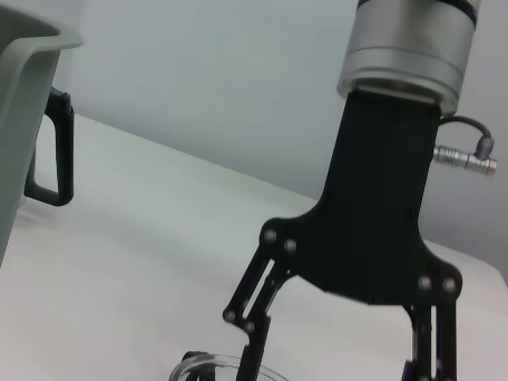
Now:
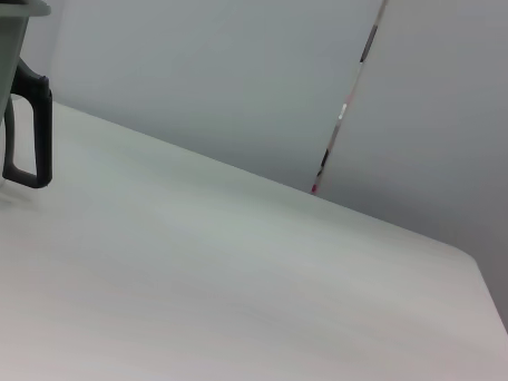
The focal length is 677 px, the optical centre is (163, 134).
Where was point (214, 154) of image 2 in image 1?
[233, 164]
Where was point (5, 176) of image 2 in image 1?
[26, 194]
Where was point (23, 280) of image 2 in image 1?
[48, 303]
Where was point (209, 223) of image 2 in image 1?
[232, 238]
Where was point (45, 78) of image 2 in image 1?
[66, 95]
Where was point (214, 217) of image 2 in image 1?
[237, 232]
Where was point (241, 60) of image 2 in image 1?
[260, 70]
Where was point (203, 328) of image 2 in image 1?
[231, 352]
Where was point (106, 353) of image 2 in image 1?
out of view
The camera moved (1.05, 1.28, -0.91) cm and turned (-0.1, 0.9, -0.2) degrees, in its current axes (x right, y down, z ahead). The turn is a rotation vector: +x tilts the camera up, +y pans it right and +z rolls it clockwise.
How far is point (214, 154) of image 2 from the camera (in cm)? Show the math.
In image 1: (233, 164)
Lens distortion: small
Corrected for the turn = (233, 164) rotated by (0.1, -0.9, 0.2) degrees = (222, 163)
Parallax in y = 163 - 154 = 9 px, too small to triangulate
Depth ≈ 92.1 cm
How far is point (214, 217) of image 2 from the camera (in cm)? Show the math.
In image 1: (237, 232)
Lens distortion: small
Corrected for the turn = (237, 232) rotated by (0.1, -0.9, 0.2) degrees = (226, 231)
Parallax in y = 231 - 217 = 14 px
Pixels from centre = 231 - 134 = 97 px
Depth = (focal length * move down - pixels from centre * move ahead) / parallax = (677 * 1.28 - 97 * (-0.91)) / 14 = (866.56 - (-88.27)) / 14 = 954.83 / 14 = 68.2 cm
